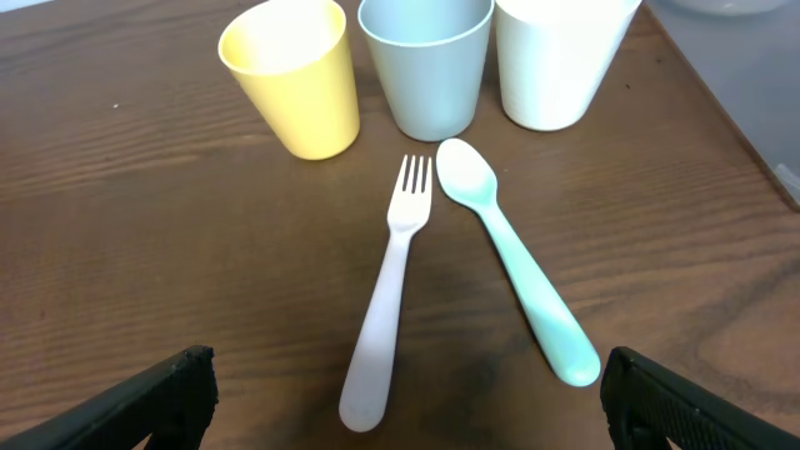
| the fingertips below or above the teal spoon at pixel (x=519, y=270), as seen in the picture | below |
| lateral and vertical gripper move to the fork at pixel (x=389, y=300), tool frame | left 0.7 centimetres / down 6.1 centimetres |
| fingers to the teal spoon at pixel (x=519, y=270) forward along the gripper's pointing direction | 11.1 centimetres |
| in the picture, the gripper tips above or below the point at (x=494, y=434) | above |
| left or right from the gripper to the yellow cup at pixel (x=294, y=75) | left |
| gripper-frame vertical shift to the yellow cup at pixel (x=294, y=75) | up 4.9 centimetres |
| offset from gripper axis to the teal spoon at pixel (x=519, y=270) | right 6.1 centimetres / down 4.3 centimetres |
